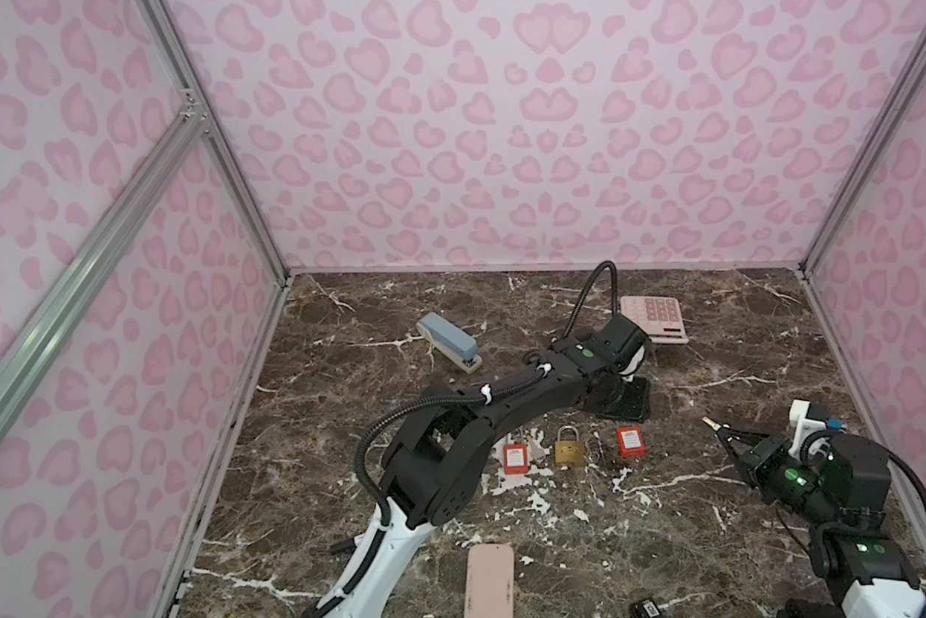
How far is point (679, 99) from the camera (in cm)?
97.5
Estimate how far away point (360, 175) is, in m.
1.085
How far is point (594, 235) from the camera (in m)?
1.208
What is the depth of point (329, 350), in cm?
109.8
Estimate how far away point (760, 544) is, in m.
0.855
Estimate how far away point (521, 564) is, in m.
0.837
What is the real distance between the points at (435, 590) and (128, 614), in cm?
43.7
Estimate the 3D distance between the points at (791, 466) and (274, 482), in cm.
78.6
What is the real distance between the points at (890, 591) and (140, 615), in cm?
98.9
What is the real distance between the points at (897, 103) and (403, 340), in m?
0.978
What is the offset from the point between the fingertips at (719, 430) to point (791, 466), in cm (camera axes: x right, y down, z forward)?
5.3, 2.4, -10.4
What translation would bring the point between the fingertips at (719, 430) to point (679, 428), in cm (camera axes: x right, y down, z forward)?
-0.8, 3.1, 17.2
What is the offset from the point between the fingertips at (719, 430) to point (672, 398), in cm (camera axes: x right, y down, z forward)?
-0.9, -1.5, 21.2
